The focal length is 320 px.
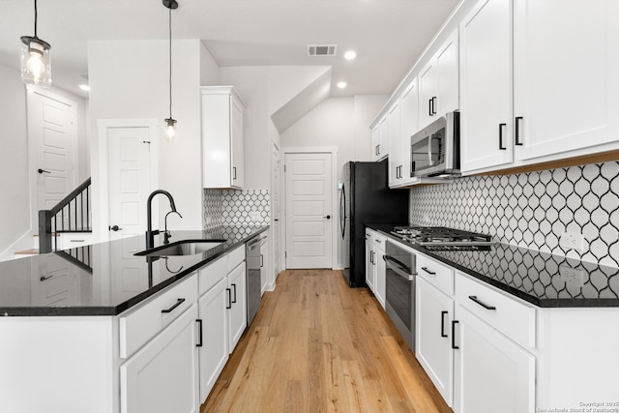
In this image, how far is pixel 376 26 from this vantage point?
10.6 ft

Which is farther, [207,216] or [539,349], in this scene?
[207,216]

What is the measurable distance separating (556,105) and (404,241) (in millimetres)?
1399

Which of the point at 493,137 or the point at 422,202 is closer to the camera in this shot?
the point at 493,137

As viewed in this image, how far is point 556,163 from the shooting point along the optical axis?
150cm

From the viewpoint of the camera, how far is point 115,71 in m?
3.54

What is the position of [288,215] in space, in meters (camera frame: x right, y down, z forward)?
(-0.37, 0.15, 5.57)

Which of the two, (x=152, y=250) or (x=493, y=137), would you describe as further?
(x=152, y=250)

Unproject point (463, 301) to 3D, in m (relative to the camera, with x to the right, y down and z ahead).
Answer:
(0.76, 0.47, 1.56)

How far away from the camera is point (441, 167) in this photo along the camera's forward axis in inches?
89.1

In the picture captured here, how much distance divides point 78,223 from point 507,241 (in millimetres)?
5867

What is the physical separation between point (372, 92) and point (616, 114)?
175 inches

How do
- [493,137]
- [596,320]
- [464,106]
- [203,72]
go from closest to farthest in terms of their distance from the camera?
[596,320] → [493,137] → [464,106] → [203,72]

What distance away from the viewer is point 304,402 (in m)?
1.94

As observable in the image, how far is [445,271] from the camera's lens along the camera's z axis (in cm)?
176

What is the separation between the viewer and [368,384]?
2123 mm

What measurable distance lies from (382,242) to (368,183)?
1.24 metres

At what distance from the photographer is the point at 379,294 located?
3471 millimetres

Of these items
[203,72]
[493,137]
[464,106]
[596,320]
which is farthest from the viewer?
[203,72]

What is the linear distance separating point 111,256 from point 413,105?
277 cm

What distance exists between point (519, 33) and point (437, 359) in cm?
179

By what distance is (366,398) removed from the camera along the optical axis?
1.98m

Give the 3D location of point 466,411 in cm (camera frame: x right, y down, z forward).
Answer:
(76, 99, 152)
